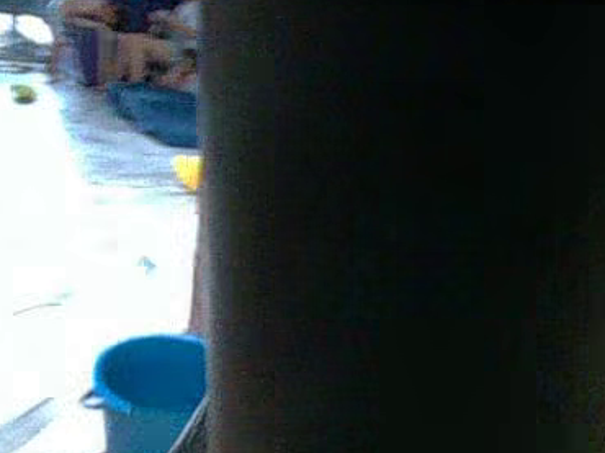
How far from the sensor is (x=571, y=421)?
66 millimetres

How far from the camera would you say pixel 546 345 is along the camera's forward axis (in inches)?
2.50

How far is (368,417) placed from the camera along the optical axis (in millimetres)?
66

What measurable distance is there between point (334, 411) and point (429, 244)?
20 mm

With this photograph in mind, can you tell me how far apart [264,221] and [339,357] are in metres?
0.015

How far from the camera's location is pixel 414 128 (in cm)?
5.8

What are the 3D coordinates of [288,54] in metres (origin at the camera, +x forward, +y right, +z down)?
(0.061, -0.001, -0.015)

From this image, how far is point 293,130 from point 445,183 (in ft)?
0.048

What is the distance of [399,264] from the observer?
6.1 cm

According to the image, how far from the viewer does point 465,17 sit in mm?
56

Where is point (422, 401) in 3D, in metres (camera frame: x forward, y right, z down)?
(0.066, 0.012, 0.018)

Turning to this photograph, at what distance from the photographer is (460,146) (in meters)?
0.057

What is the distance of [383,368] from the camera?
65mm

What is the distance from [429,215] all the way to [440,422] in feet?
0.074

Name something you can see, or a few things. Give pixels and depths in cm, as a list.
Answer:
- dark broom handle [457, 293]: 6.1 cm
